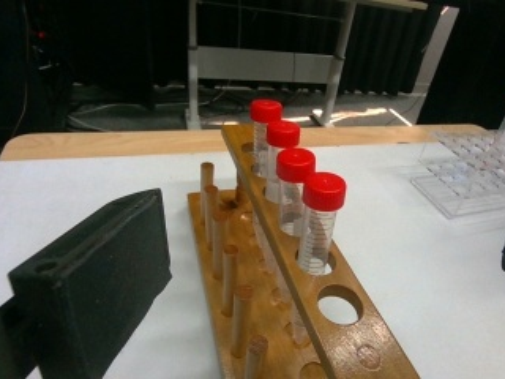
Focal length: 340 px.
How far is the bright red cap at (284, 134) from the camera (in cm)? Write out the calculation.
Physical size ≈ 1.9 cm
Opposite edges: (267, 134), (299, 134)
Size in pixels = 299 − 267 = 32 px
Distance from the camera = focal length × physical size ÷ size in pixels = 340 × 1.9 ÷ 32 = 20.2 cm
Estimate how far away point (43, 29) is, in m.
1.589
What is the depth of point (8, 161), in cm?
33.9
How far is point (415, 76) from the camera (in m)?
2.676
